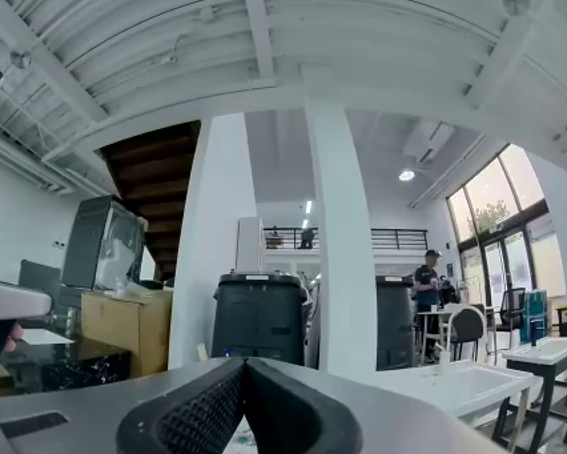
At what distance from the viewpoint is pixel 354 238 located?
92.0 cm

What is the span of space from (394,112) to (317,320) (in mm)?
1789

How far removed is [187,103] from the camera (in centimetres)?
143.5

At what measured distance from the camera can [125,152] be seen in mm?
1834

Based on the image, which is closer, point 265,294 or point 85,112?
point 265,294

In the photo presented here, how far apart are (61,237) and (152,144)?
93.28 inches

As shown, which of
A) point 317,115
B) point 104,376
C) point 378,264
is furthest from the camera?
point 378,264

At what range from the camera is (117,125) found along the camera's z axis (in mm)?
1462

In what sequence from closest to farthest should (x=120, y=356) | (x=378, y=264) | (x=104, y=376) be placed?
(x=104, y=376), (x=120, y=356), (x=378, y=264)

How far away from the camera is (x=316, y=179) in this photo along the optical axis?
121.5 centimetres

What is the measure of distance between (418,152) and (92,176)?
688.1cm

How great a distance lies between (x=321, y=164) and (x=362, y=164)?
521.4 centimetres

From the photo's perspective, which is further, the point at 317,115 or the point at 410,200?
the point at 410,200

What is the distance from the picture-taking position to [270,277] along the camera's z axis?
1119 mm

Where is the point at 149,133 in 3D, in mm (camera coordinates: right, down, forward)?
(-1439, -1112, 1898)

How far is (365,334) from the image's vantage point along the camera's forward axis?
0.761 meters

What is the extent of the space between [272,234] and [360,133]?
4.151 m

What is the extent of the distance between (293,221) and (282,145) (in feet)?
10.088

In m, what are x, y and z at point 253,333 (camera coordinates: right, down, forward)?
(-0.157, 0.606, 1.033)

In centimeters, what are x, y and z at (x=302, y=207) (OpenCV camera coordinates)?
(66.6, -69.0, 704.2)

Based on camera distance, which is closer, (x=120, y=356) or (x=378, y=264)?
(x=120, y=356)

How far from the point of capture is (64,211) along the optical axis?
7.105 feet

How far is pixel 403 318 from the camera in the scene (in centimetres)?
112.8
